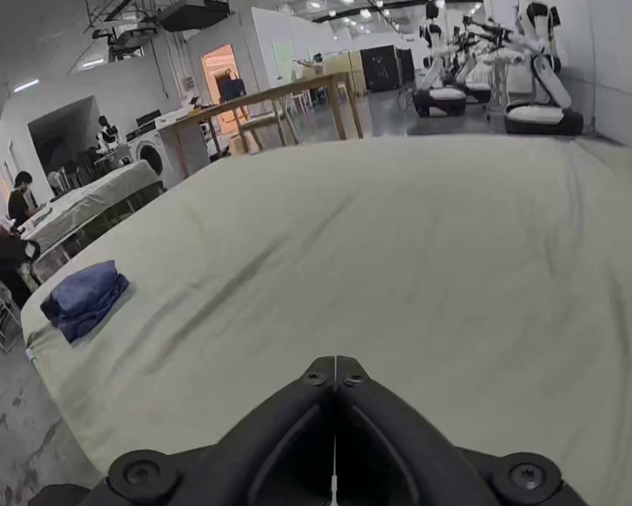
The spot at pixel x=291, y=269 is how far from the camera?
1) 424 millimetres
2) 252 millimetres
1
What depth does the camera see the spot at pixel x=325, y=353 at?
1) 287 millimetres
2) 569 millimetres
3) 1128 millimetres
1
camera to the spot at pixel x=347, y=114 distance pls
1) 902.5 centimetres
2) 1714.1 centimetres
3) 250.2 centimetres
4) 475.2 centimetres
4
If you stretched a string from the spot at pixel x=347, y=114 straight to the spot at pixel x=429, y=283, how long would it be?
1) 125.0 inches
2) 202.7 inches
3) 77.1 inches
2
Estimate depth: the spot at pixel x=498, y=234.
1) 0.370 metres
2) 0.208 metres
1
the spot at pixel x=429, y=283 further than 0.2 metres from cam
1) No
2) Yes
2
